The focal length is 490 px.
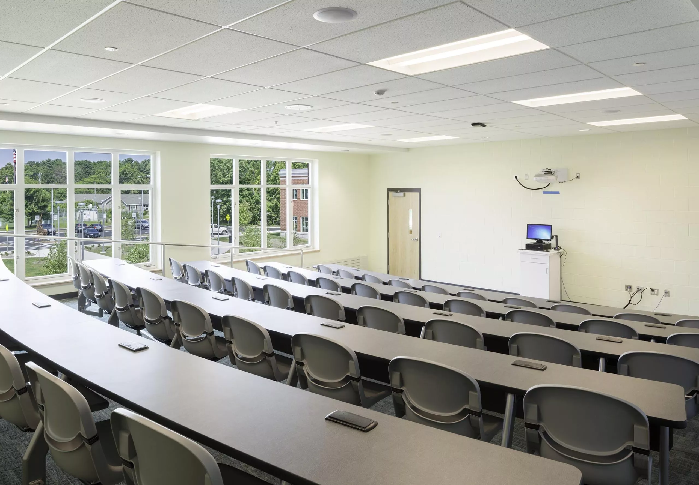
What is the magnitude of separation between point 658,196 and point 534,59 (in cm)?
547

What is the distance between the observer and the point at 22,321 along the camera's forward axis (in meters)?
3.22

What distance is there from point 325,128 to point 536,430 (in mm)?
6319

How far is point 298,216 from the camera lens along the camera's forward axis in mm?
11367

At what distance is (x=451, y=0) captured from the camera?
2654 millimetres

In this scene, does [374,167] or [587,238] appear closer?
[587,238]

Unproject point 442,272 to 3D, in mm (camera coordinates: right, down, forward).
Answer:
(2033, 656, 10844)

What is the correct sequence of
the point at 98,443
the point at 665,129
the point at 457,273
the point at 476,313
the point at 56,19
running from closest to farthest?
the point at 98,443 < the point at 56,19 < the point at 476,313 < the point at 665,129 < the point at 457,273

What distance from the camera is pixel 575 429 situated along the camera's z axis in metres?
2.22

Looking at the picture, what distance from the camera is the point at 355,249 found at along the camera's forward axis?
12.2 metres

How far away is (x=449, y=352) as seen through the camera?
2852 millimetres

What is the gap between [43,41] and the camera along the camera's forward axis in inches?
129

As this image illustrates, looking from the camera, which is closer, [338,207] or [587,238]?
[587,238]

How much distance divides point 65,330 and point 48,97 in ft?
10.8

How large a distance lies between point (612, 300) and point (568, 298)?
0.74 meters

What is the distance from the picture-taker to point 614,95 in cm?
526

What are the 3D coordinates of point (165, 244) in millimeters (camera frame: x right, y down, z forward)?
(-3256, 41, 8727)

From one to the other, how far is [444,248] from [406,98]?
5888 millimetres

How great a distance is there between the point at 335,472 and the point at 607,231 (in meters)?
8.33

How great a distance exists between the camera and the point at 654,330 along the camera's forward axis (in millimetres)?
3992

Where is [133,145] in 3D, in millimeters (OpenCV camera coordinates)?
(-3713, -1677, 8516)

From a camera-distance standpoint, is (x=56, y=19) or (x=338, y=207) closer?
(x=56, y=19)

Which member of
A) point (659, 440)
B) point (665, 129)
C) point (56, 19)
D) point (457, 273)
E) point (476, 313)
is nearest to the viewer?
point (659, 440)
